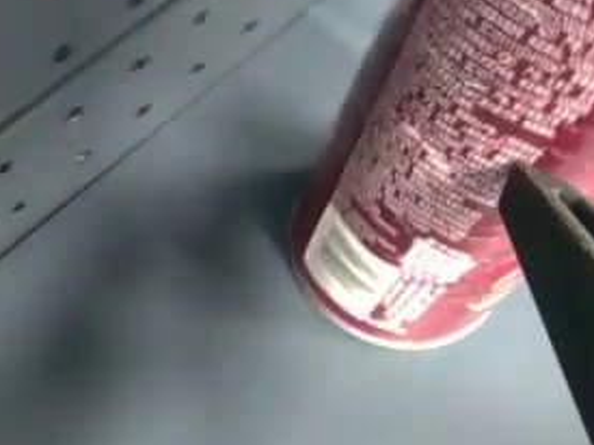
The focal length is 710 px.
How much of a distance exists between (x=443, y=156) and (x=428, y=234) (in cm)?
2.2

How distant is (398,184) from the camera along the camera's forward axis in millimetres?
154

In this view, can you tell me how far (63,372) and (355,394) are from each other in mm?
82

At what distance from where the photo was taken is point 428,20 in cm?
12.9

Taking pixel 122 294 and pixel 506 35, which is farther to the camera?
pixel 122 294

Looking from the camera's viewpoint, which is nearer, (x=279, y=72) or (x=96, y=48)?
(x=96, y=48)

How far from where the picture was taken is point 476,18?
119 mm

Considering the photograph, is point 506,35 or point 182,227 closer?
point 506,35

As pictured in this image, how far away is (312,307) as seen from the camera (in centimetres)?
21.3

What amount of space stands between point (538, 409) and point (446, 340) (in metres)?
0.04

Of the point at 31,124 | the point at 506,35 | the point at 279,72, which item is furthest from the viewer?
the point at 279,72

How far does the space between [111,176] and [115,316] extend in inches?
1.88

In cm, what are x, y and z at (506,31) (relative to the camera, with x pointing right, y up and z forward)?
(3.2, 3.0, 11.7)

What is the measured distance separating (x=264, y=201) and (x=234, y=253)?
0.02 m

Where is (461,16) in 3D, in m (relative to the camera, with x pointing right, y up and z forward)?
(0.026, 0.034, 0.122)

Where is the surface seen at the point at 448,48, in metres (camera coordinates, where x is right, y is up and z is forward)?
(0.025, 0.030, 0.127)

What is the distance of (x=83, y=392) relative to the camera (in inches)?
7.49

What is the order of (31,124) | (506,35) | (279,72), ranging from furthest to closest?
(279,72) > (31,124) > (506,35)

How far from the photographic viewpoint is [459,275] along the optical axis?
0.17 metres

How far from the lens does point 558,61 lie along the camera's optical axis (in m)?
0.12

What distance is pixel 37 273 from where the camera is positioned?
0.667 feet

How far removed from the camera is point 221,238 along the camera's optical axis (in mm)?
217

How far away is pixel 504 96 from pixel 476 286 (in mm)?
59
